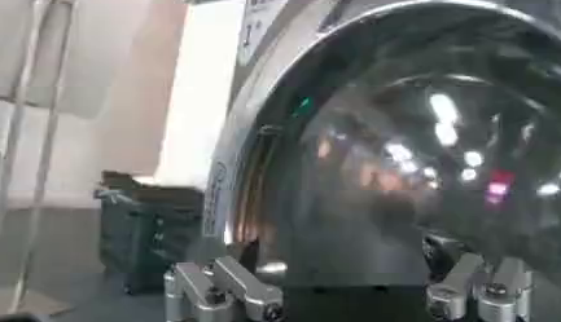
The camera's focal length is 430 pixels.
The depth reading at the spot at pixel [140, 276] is 175.5 cm.
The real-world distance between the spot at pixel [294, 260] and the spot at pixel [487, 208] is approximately 25.2 cm.
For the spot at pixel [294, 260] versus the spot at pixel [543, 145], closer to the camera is the spot at pixel [543, 145].
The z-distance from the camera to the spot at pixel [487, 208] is 37.1 cm.
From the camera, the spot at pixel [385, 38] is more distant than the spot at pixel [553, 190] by 9.8 cm.
